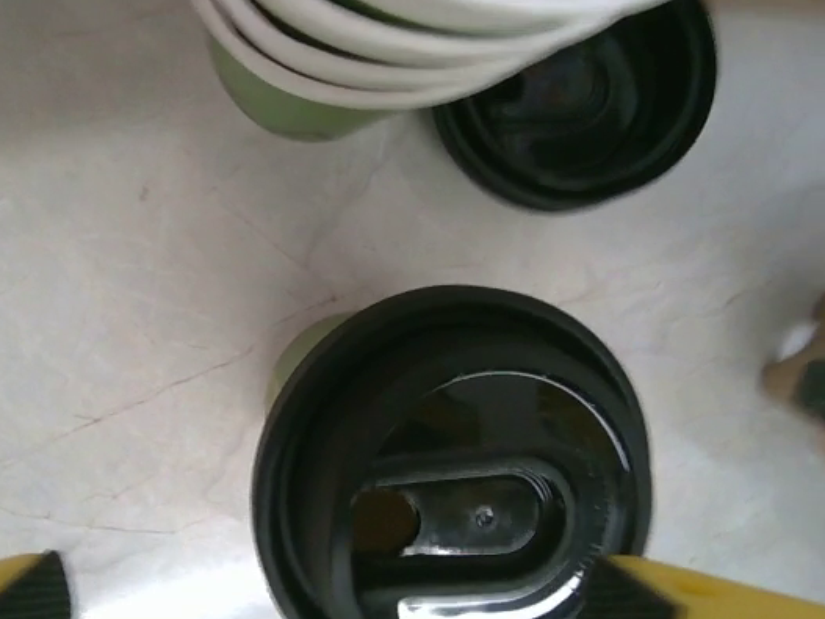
Which has less clearance from the photo's top edge, the coffee cup seen at (450, 488) or the stacked cups seen at (442, 10)?
The stacked cups.
If a function returns true when its first argument is farther from the camera, does `check(the coffee cup seen at (450, 488), the stacked cups seen at (442, 10))` return true?
Yes.
